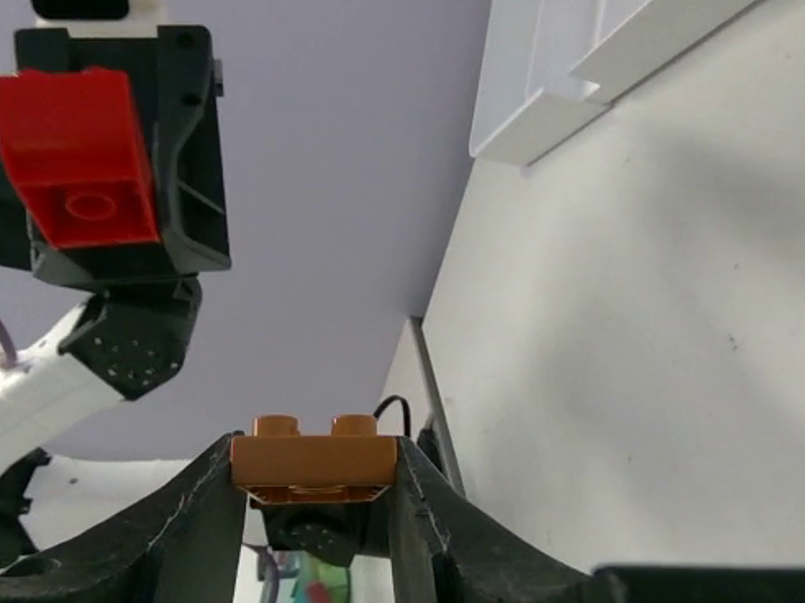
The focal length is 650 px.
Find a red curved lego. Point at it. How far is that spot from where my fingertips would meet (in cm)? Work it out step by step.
Where the fingertips would meet: pixel (317, 448), depth: about 14.9 cm
Red curved lego: pixel (74, 158), depth: about 14.7 cm
Ahead = object depth - fingertip depth = 14.7 - 14.9 = -0.2 cm
Right of the fingertips: about -5.6 cm
Down from the fingertips: about -6.7 cm
Total distance = sqrt(ahead^2 + right^2 + down^2) = sqrt((-0.2)^2 + (-5.6)^2 + (-6.7)^2) = 8.7 cm
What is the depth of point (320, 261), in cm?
74.0
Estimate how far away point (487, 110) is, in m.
0.490
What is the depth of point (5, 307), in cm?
75.5
